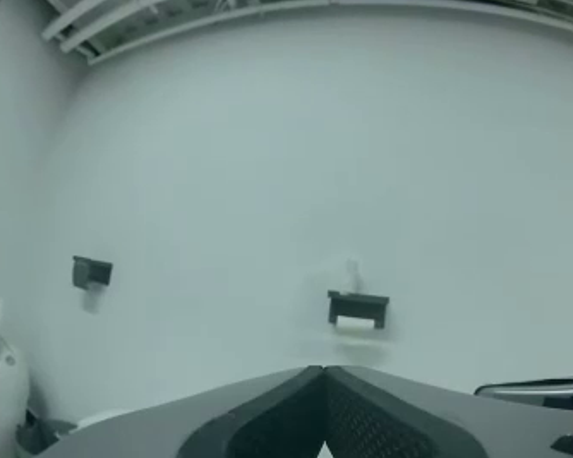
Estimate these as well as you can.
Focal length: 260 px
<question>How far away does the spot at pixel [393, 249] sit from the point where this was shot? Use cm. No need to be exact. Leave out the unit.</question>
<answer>75</answer>
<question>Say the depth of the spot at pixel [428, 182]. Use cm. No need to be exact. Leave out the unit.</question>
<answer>77</answer>
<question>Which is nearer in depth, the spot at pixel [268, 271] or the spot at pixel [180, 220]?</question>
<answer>spot at pixel [268, 271]</answer>
